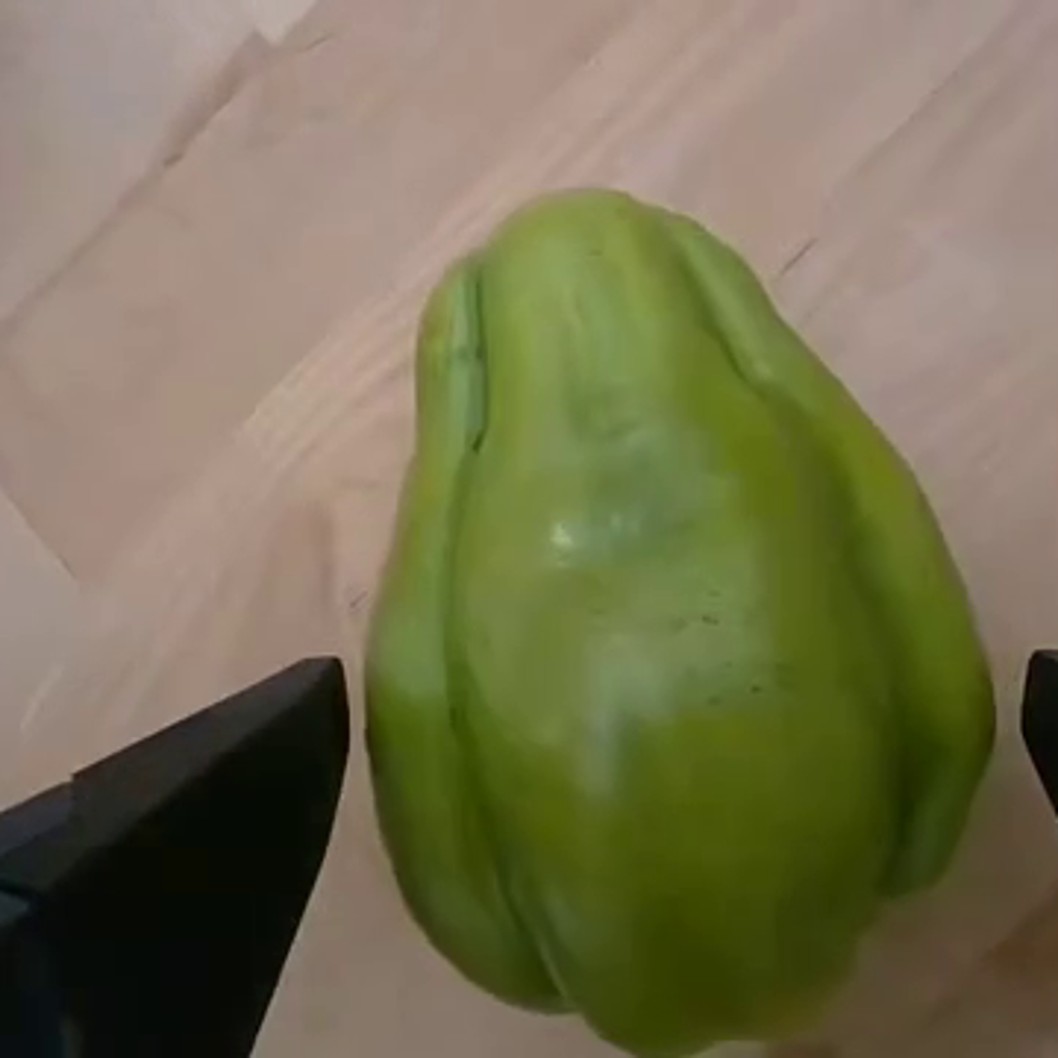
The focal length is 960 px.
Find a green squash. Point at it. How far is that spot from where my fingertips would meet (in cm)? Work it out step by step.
Where the fingertips would meet: at (681, 706), depth ≈ 11.0 cm
Green squash: at (659, 630), depth ≈ 8.9 cm
Forward = object depth − fingertip depth = 8.9 − 11.0 = -2.1 cm
Right of the fingertips ≈ -0.4 cm
Down from the fingertips ≈ -1.1 cm
Straight-line distance = √(forward² + right² + down²) = √((-2.1)² + (-0.4)² + (-1.1)²) = 2.4 cm
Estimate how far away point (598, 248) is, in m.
0.109
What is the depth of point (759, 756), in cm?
8.5
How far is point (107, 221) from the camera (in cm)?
16.8
